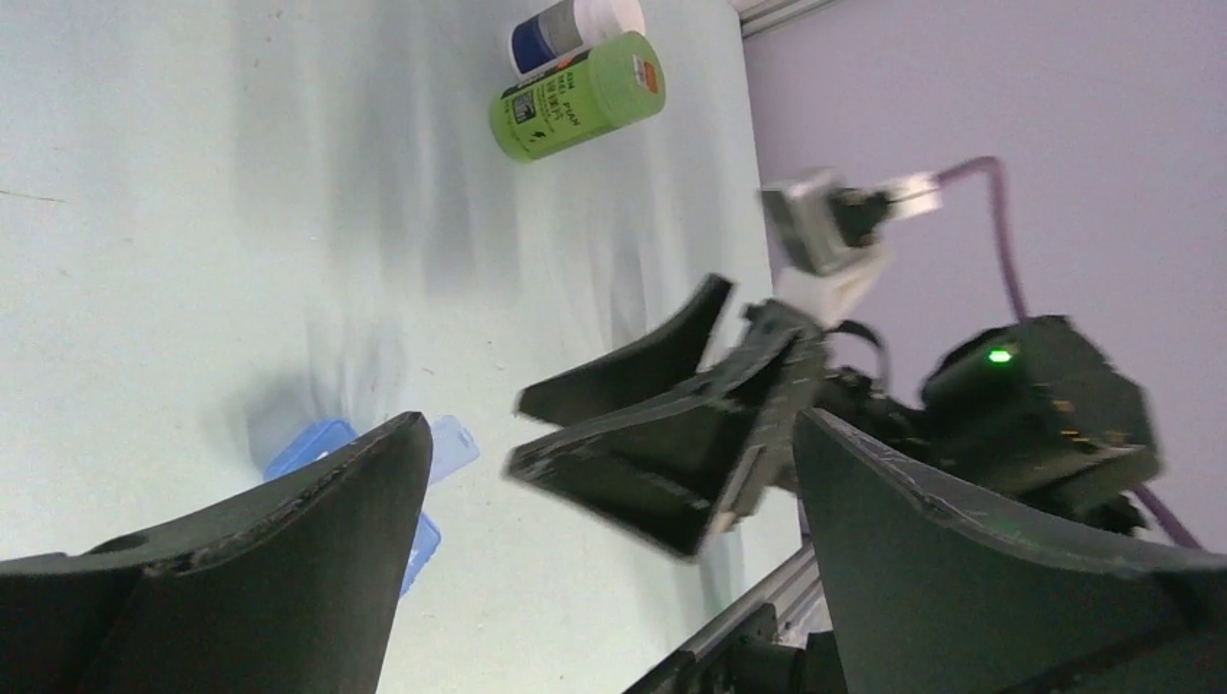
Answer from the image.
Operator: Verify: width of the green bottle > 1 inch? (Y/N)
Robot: Y
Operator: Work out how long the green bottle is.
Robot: About 4.5 inches, I think.
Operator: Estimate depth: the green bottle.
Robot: Its depth is about 14.3 inches.
